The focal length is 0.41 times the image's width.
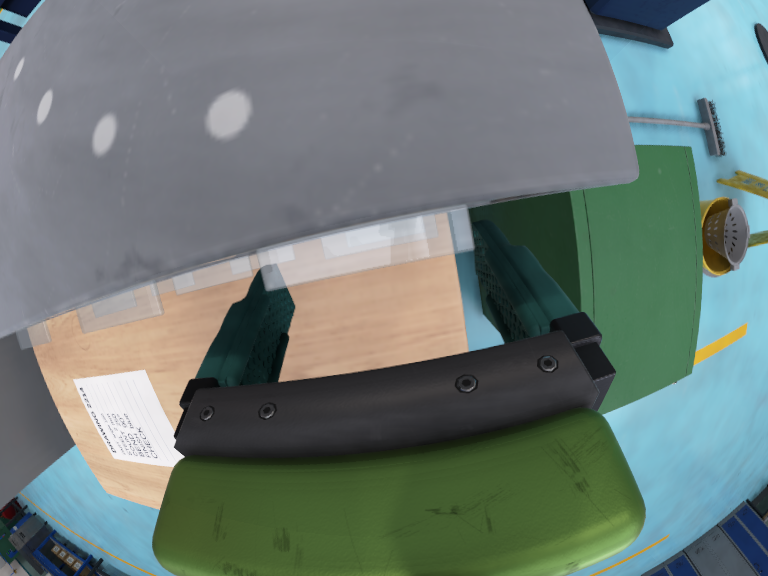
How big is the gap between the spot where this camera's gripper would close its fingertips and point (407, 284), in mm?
212

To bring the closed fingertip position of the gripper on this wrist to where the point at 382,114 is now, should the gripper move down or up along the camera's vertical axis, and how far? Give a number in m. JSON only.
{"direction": "up", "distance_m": 0.021}

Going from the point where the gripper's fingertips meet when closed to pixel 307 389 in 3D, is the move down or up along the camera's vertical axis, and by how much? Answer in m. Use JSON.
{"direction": "down", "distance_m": 0.033}

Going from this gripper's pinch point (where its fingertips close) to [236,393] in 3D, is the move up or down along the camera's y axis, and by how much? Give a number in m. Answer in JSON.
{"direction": "down", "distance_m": 0.036}

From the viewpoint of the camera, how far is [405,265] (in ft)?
1.175

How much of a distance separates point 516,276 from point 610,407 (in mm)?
468

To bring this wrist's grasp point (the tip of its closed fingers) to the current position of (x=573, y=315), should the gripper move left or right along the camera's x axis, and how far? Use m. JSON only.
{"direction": "right", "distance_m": 0.056}

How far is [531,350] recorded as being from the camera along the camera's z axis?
62mm

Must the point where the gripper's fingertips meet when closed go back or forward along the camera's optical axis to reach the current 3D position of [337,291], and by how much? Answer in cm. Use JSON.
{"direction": "forward", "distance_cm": 21.5}

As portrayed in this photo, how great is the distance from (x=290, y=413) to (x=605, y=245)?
16.66 inches

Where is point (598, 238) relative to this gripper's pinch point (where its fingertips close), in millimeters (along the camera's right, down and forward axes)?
(278, -53, 186)

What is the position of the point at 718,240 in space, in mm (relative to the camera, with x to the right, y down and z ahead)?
(1180, -168, 659)

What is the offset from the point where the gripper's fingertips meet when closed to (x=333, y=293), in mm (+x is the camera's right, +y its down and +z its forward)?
(-56, 17, 215)

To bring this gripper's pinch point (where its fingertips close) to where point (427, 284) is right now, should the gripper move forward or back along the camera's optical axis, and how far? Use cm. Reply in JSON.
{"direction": "forward", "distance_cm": 20.8}

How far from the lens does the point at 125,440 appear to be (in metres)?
0.455

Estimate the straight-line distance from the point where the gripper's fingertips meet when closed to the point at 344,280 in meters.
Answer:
0.216

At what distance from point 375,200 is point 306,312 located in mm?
336

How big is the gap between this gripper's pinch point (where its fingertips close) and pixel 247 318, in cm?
6.7

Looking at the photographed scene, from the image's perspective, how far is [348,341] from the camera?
1.247ft

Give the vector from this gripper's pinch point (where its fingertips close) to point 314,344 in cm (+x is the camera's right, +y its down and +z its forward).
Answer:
(-8.3, 8.1, 23.0)
